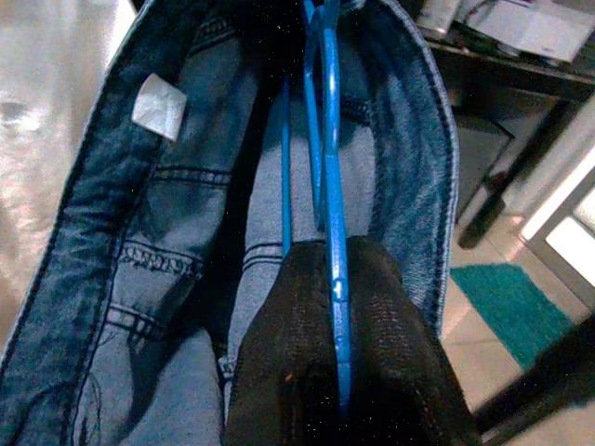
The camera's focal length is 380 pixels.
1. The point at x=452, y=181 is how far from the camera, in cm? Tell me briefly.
The point at x=452, y=181 has a depth from the camera of 12.0 centimeters.
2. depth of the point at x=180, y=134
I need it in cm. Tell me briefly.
In this image, the depth of the point at x=180, y=134 is roughly 17.3 centimeters.
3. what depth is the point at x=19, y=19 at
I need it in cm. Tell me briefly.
The point at x=19, y=19 sits 27.4 centimeters from the camera.
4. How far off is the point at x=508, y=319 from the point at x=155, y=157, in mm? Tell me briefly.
The Euclidean distance from the point at x=155, y=157 to the point at x=508, y=319 measures 1151 millimeters.
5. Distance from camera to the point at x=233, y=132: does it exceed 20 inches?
nope
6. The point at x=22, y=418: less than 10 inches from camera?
yep
